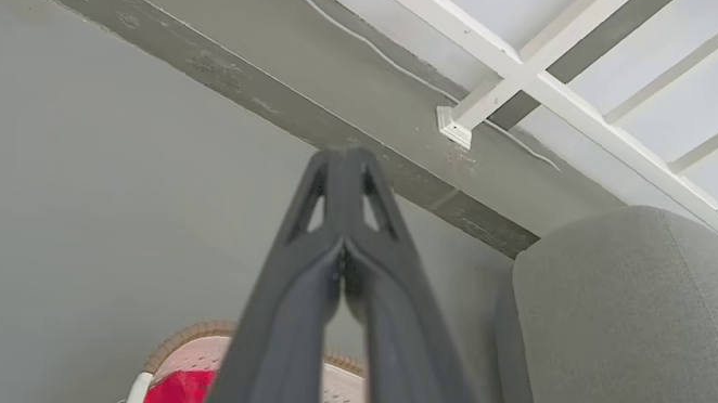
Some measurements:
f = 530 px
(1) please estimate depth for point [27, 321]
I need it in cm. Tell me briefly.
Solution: It's roughly 46 centimetres from the lens.
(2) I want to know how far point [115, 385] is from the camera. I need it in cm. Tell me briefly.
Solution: About 48 centimetres.
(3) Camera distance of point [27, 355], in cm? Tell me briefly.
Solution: 45 centimetres.
